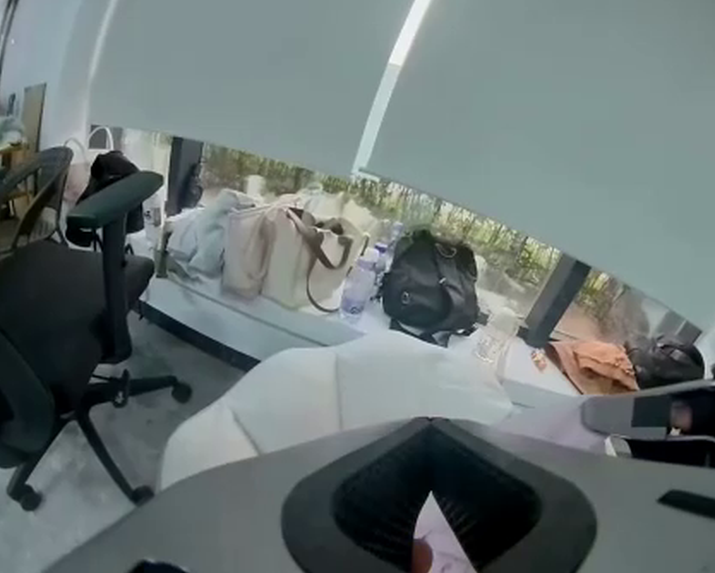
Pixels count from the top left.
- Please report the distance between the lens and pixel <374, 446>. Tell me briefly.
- In this image, the depth of pixel <374, 446> is roughly 80mm.
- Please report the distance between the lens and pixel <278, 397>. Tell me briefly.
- In this image, the depth of pixel <278, 397> is roughly 502mm.
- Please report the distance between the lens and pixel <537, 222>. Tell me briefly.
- In this image, the depth of pixel <537, 222> is roughly 649mm.
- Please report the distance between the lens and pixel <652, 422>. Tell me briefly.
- In this image, the depth of pixel <652, 422> is roughly 76mm.
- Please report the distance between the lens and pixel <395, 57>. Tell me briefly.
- In this image, the depth of pixel <395, 57> is roughly 604mm.
